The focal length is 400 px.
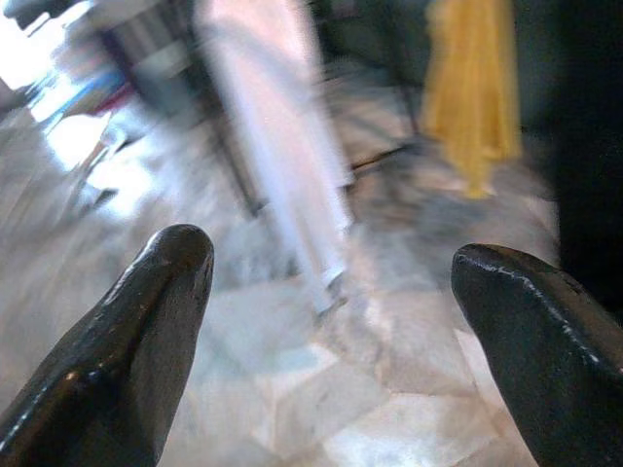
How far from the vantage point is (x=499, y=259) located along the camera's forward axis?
0.086 meters

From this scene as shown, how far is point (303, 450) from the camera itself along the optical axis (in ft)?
2.598

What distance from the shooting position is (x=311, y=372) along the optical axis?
892 millimetres

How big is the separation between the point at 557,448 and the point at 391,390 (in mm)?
819

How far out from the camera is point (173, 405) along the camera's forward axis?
0.080 metres

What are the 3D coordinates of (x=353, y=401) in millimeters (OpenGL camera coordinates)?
(85, -353, -828)

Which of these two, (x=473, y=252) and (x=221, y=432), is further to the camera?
(x=221, y=432)

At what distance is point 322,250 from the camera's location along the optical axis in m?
0.821

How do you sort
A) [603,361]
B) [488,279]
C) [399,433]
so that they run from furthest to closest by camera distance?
[399,433]
[488,279]
[603,361]

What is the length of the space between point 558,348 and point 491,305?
2.1 cm

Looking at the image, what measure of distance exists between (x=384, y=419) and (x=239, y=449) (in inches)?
12.14

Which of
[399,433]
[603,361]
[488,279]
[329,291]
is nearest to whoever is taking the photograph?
[603,361]

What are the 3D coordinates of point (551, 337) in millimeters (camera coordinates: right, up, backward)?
(41, -18, -67)

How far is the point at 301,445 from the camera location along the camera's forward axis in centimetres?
79.9

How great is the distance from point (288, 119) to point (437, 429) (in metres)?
0.642

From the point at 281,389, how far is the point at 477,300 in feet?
2.836

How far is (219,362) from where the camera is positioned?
965mm

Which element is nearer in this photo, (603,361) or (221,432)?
(603,361)

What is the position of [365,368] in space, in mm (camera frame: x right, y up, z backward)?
(115, -297, -866)

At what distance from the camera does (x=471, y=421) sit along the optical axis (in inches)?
29.57

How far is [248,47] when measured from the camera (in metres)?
0.574

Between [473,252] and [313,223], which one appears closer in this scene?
[473,252]

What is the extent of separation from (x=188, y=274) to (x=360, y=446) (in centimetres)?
81.1
